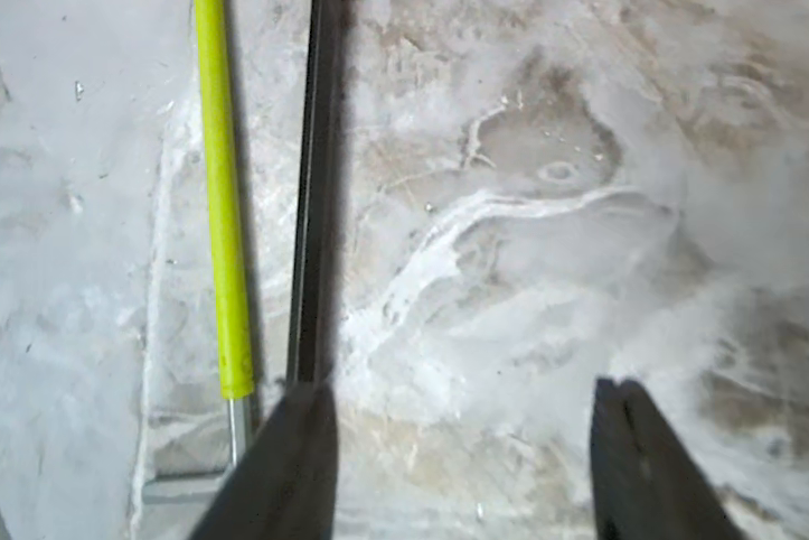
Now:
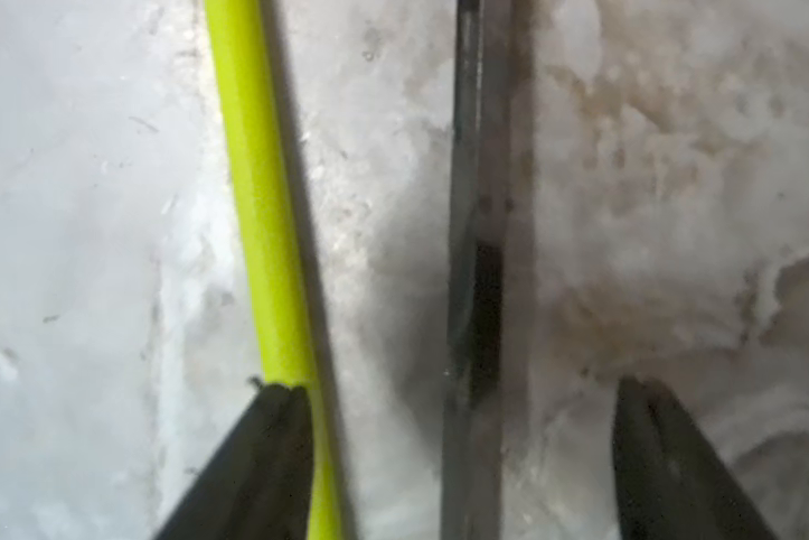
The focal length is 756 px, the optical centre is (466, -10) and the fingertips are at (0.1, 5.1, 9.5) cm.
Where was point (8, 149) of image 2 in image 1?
[91, 82]
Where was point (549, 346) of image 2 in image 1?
[361, 175]
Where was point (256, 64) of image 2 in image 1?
[217, 23]
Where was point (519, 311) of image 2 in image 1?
[345, 155]
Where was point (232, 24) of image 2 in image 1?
[206, 2]
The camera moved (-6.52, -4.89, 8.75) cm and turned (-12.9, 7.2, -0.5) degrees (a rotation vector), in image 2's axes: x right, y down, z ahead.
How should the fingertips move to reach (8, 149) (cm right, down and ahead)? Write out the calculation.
Same point in image 1: (91, 82)
Lens distortion: small
Without the rotation = (91, 82) rotated by (12.9, -7.2, 0.5) degrees = (-36, -93)
Parallax in y = -93 - 149 = -242 px
Pixels from centre = -93 - (-10) = -83 px
Depth = (focal length * move down - pixels from centre * move ahead) / parallax = (756 * (-4.89) - (-83) * 8.75) / (-242) = (-3696.84 - (-726.25)) / (-242) = -2970.59 / (-242) = 12.3 cm
Right of the camera ≈ -7.5 cm
Down from the camera ≈ 2.4 cm
From the fingertips = (right, down, depth) - fingertips = (-7.5, 2.4, 12.3) - (0.1, 5.1, 9.5) = (-7.6, -2.7, 2.8) cm
Would the fingertips close on that exact spot? no
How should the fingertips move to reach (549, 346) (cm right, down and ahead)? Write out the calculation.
Same point in image 1: (361, 175)
Lens distortion: small
Without the rotation = (361, 175) rotated by (12.9, -7.2, 0.5) degrees = (265, 2)
Parallax in y = 2 - 346 = -344 px
Pixels from centre = 2 - (-10) = 12 px
Depth = (focal length * move down - pixels from centre * move ahead) / parallax = (756 * (-4.89) - 12 * 8.75) / (-344) = (-3696.84 - 105) / (-344) = -3801.84 / (-344) = 11.1 cm
Right of the camera ≈ 1.2 cm
Down from the camera ≈ 4.8 cm
From the fingertips = (right, down, depth) - fingertips = (1.2, 4.8, 11.1) - (0.1, 5.1, 9.5) = (1.1, -0.3, 1.6) cm
Would the fingertips close on that exact spot? maybe
